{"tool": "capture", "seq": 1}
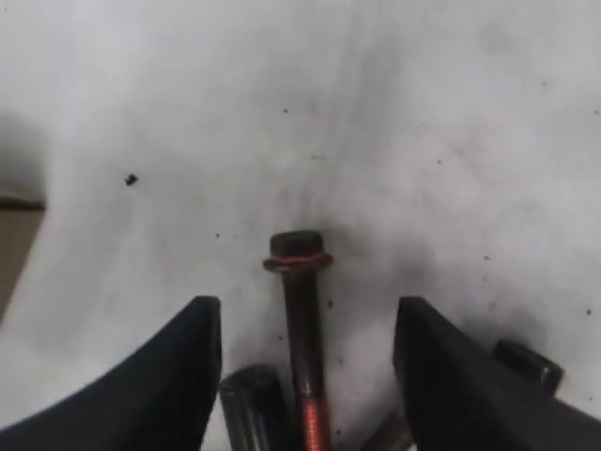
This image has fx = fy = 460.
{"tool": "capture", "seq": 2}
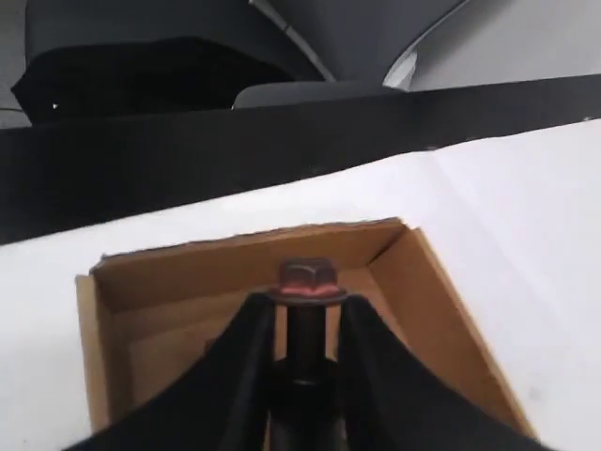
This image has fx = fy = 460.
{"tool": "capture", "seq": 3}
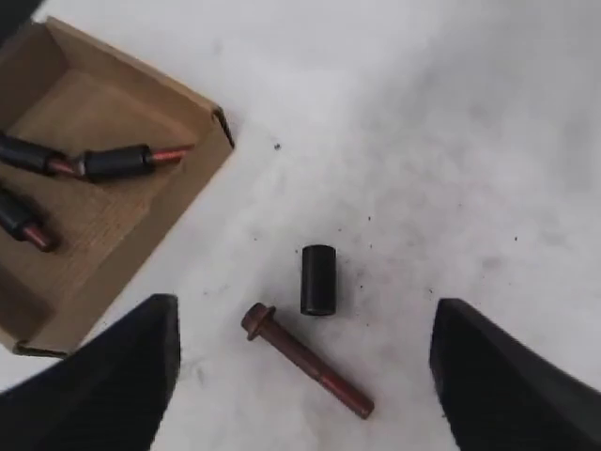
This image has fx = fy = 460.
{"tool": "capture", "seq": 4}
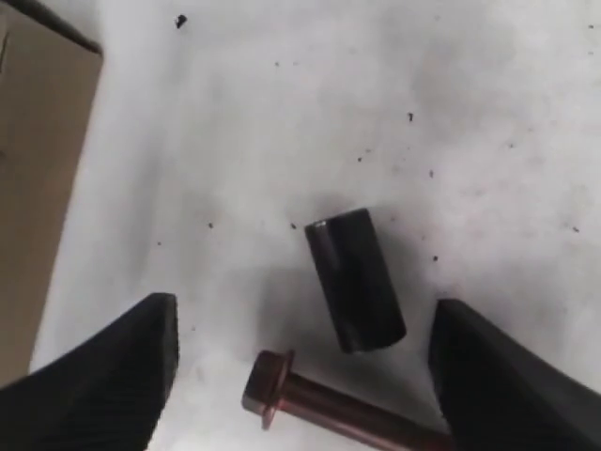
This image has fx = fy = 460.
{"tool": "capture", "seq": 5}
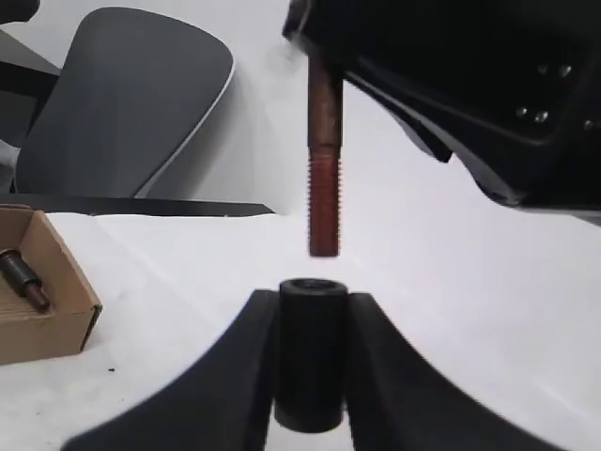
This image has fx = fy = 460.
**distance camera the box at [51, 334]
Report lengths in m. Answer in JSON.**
{"result_m": 0.310}

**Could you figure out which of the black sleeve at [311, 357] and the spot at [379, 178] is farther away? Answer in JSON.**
{"result": "spot at [379, 178]"}

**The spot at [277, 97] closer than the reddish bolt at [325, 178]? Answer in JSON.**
{"result": false}

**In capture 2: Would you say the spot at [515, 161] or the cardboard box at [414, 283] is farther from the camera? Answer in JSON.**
{"result": "spot at [515, 161]"}

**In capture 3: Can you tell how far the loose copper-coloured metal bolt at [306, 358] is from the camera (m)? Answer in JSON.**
{"result_m": 0.216}

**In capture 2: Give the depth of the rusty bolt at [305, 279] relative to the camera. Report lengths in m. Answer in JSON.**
{"result_m": 0.109}

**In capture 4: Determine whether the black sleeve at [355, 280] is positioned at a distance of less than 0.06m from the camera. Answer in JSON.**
{"result": false}

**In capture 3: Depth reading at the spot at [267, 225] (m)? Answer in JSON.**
{"result_m": 0.257}

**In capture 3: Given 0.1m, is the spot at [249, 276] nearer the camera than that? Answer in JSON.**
{"result": false}

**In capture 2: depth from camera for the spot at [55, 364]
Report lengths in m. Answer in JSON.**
{"result_m": 0.176}

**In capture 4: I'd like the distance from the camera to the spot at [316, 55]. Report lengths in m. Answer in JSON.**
{"result_m": 0.135}

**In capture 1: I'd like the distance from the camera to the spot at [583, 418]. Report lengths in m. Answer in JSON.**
{"result_m": 0.069}

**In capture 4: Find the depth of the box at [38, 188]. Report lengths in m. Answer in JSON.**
{"result_m": 0.131}

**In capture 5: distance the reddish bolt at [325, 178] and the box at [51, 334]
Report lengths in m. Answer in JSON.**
{"result_m": 0.274}

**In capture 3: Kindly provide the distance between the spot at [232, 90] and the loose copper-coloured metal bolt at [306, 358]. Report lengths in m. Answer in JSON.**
{"result_m": 0.173}

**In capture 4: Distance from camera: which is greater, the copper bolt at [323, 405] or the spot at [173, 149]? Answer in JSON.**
{"result": "spot at [173, 149]"}

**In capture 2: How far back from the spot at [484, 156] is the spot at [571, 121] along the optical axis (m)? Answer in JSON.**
{"result_m": 0.094}

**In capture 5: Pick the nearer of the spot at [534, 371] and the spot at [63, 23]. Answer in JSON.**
{"result": "spot at [534, 371]"}

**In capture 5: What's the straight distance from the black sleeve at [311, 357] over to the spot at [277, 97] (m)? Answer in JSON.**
{"result_m": 0.812}

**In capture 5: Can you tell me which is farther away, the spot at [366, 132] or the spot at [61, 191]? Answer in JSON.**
{"result": "spot at [61, 191]"}

